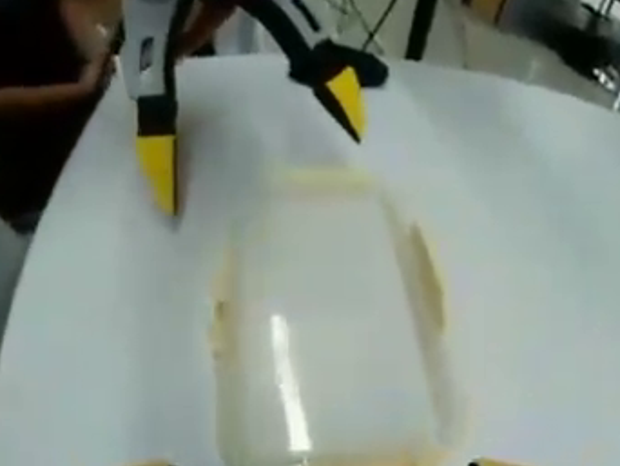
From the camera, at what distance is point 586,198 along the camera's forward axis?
0.30m

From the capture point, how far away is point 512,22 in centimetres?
355.6

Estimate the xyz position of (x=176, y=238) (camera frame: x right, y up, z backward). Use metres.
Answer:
(-0.079, -0.002, -0.219)

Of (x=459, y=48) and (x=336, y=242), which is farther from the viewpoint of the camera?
(x=459, y=48)

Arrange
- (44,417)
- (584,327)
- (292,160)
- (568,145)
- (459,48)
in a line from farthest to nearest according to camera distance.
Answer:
1. (459,48)
2. (568,145)
3. (292,160)
4. (584,327)
5. (44,417)

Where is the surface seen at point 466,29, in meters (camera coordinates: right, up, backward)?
(1.528, 2.093, -3.240)

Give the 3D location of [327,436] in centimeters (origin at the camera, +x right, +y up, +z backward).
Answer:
(0.7, -8.7, -14.9)

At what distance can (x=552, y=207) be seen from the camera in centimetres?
27.7

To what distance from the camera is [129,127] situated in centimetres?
29.9

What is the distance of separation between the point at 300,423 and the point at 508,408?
10.6 centimetres

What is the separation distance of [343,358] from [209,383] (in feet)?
0.21

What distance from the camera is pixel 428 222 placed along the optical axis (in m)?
0.24

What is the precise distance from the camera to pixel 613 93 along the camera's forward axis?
10.278 feet

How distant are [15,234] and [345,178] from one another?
237 mm

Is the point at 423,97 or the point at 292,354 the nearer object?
the point at 292,354

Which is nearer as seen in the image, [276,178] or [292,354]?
[292,354]

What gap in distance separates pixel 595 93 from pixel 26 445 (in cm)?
433.4

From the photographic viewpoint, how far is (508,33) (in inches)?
142.49

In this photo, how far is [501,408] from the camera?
161mm

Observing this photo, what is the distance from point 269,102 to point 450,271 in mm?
220

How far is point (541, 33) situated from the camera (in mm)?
3553

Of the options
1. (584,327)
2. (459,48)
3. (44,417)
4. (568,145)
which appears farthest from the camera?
(459,48)

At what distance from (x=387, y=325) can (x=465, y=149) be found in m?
0.20
